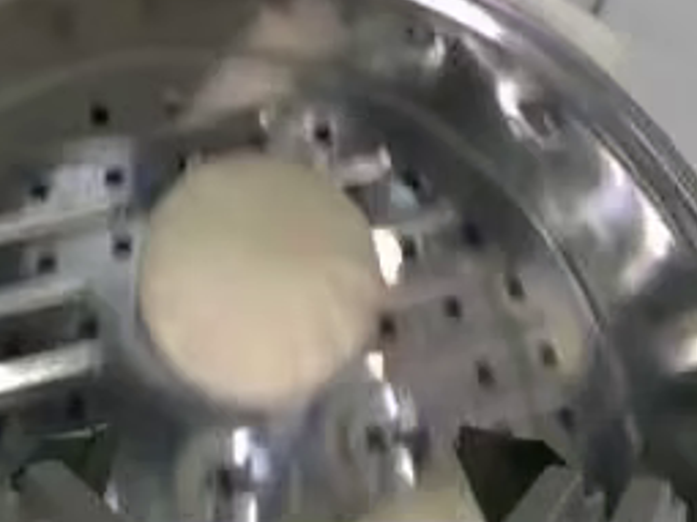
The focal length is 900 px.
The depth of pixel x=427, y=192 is 31.5 centimetres.
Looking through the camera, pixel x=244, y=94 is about 30.7 centimetres away.
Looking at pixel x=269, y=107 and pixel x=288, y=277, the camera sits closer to pixel x=288, y=277.
